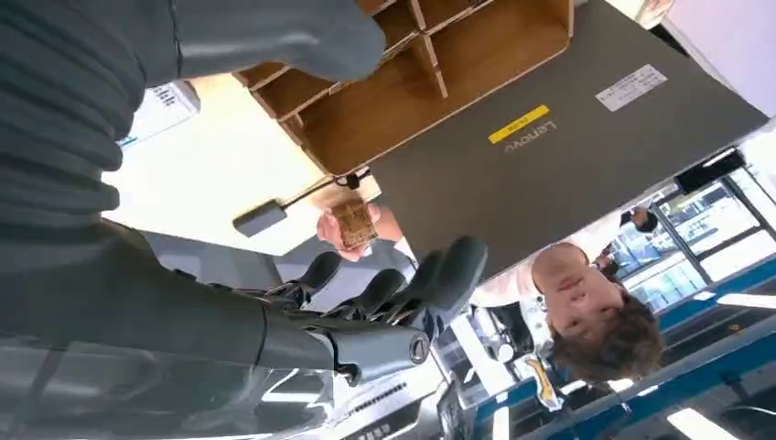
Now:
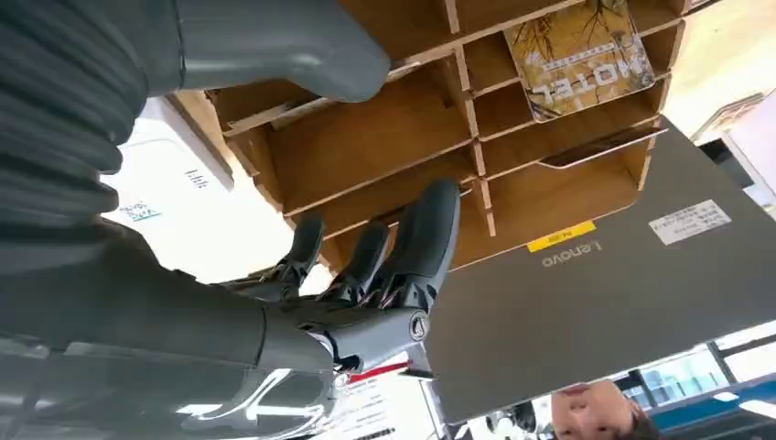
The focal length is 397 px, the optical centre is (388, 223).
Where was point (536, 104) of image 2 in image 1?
out of view
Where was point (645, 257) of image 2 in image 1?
[596, 126]
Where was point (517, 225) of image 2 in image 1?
[466, 86]
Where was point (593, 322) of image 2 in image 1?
[556, 191]
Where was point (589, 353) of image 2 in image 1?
[556, 217]
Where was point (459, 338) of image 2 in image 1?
[440, 231]
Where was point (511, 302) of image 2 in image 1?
[482, 190]
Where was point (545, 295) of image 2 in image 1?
[512, 178]
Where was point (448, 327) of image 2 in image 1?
[428, 224]
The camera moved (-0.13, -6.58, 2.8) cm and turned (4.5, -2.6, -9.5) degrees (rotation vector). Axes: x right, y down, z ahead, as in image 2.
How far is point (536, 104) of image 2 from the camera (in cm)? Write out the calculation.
Match in image 1: out of view, so can't triangulate
Estimated depth ≈ 17.7 cm
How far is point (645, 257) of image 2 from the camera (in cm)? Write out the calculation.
Match in image 1: (596, 126)
Lens distortion: small
With the camera's turn undone = (596, 126) rotated by (-4.5, 2.6, 9.5) degrees = (628, 194)
Disparity in y = 194 − 257 = -63 px
Pixels from centre = 194 − 223 = -29 px
Depth = (focal length × move down − pixels from centre × move ahead) ÷ disparity = (397 × (-6.58) − (-29) × 2.8) ÷ (-63) = (-2612.26 − (-81.2)) ÷ (-63) = -2531.06 ÷ (-63) = 40.2 cm
